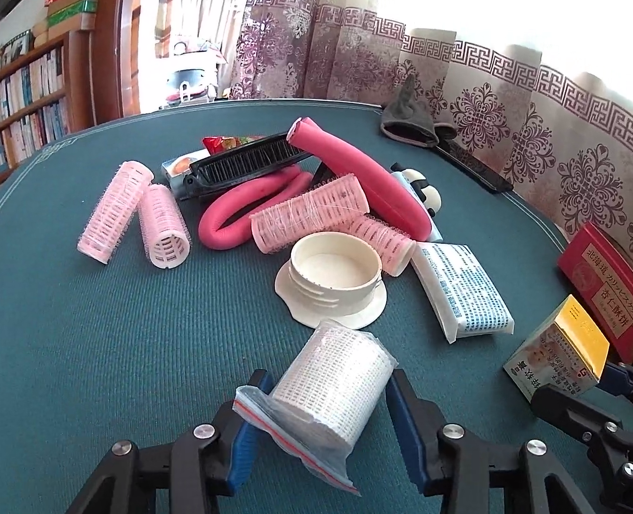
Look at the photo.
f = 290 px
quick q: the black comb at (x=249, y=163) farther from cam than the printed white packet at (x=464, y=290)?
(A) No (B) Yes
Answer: (B)
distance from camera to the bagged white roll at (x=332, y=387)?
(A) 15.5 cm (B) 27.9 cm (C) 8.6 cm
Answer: (C)
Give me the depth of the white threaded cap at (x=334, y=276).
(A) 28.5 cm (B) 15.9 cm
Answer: (B)
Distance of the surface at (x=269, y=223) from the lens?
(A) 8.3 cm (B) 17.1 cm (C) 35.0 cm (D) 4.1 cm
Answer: (B)
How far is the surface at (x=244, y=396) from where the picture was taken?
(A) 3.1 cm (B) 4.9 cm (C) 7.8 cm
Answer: (C)
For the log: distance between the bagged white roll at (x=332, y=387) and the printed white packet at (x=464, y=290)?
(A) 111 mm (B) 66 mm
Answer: (A)
